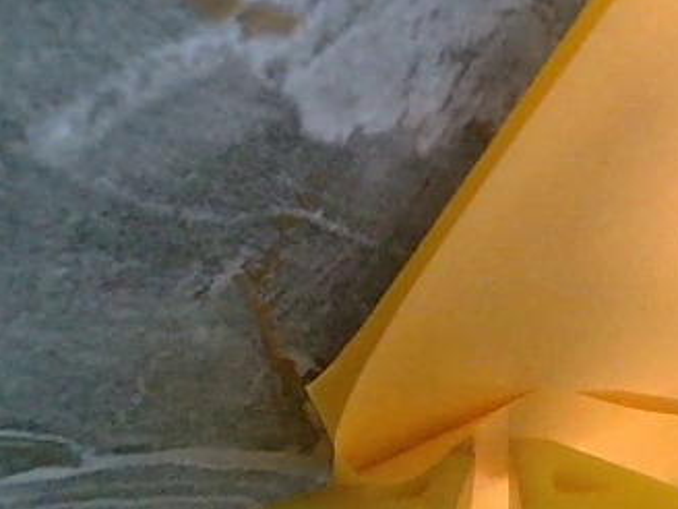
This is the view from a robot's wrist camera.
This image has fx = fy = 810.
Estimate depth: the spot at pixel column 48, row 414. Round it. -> About 6 cm from the camera.
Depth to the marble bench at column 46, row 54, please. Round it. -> It's roughly 4 cm from the lens.
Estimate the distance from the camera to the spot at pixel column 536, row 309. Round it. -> Around 8 cm.
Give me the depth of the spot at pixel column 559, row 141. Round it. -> 6 cm, roughly.
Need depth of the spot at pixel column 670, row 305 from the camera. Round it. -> Its depth is about 9 cm.
